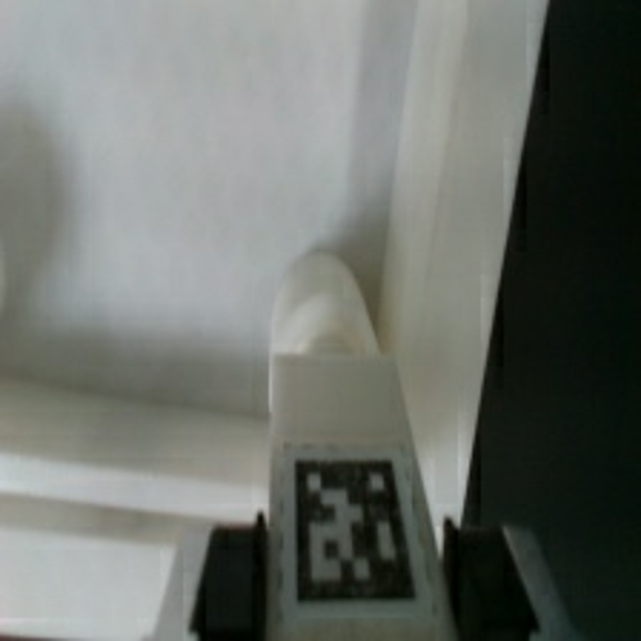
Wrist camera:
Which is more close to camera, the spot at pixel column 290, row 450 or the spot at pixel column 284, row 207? The spot at pixel column 290, row 450.
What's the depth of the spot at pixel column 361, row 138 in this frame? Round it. 14 cm.
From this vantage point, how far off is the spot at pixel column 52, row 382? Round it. 14 cm.
